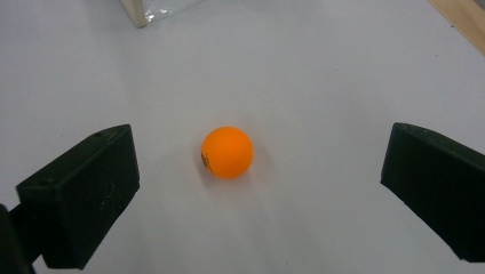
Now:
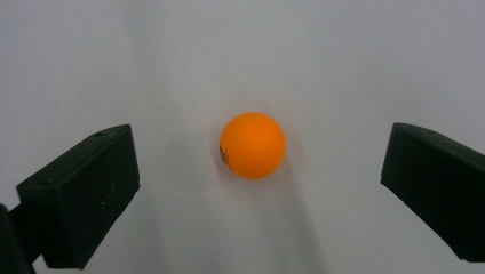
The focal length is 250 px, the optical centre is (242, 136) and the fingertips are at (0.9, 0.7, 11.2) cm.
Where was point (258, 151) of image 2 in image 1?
[232, 152]
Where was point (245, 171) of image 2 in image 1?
[223, 170]
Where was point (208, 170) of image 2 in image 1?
[192, 177]
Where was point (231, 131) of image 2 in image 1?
[210, 140]
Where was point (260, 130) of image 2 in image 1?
[232, 137]
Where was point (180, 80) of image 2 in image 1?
[162, 106]
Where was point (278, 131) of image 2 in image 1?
[246, 138]
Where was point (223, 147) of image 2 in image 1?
[204, 153]
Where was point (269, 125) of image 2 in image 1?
[239, 133]
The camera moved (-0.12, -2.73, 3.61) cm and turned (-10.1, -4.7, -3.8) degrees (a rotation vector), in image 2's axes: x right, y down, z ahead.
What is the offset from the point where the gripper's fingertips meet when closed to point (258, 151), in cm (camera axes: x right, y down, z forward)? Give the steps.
Match in image 1: (232, 152)
Lens distortion: small
Without the rotation = (232, 152) rotated by (10.1, 4.7, 3.8) degrees = (253, 108)
Shift in y = 108 - 151 = -43 px
Pixels from centre = 108 - 136 = -28 px
Depth = (focal length * move down - pixels from centre * move ahead) / shift = (250 * (-2.73) - (-28) * 3.61) / (-43) = (-682.5 - (-101.08)) / (-43) = -581.42 / (-43) = 13.5 cm
Right of the camera = (x - centre x) * depth / focal length = (258 - 242) * 13.5 / 250 = 0.9 cm
Down from the camera = (y - centre y) * depth / focal length = (151 - 136) * 13.5 / 250 = 0.8 cm
From the fingertips = (right, down, depth) - fingertips = (0.9, 0.8, 13.5) - (0.9, 0.7, 11.2) = (0.0, 0.1, 2.3) cm
Between the fingers? no
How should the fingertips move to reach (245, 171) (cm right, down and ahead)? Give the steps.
Match in image 1: (223, 170)
Lens distortion: small
Without the rotation = (223, 170) rotated by (10.1, 4.7, 3.8) degrees = (243, 125)
Shift in y = 125 - 171 = -46 px
Pixels from centre = 125 - 136 = -11 px
Depth = (focal length * move down - pixels from centre * move ahead) / shift = (250 * (-2.73) - (-11) * 3.61) / (-46) = (-682.5 - (-39.71)) / (-46) = -642.79 / (-46) = 14.0 cm
Right of the camera = (x - centre x) * depth / focal length = (245 - 242) * 14.0 / 250 = 0.2 cm
Down from the camera = (y - centre y) * depth / focal length = (171 - 136) * 14.0 / 250 = 2.0 cm
From the fingertips = (right, down, depth) - fingertips = (0.2, 2.0, 14.0) - (0.9, 0.7, 11.2) = (-0.7, 1.3, 2.8) cm
Between the fingers? no
